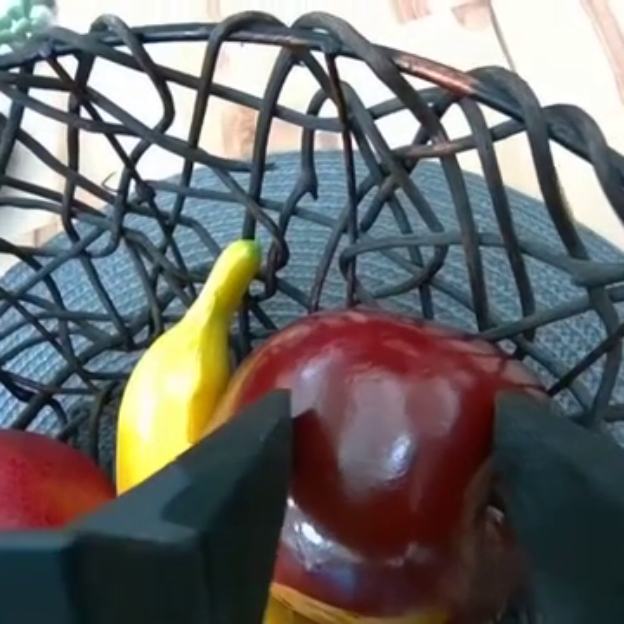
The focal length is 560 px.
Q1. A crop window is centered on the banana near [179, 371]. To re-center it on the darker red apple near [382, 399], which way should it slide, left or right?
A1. right

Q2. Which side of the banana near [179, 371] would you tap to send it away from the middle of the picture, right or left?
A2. right

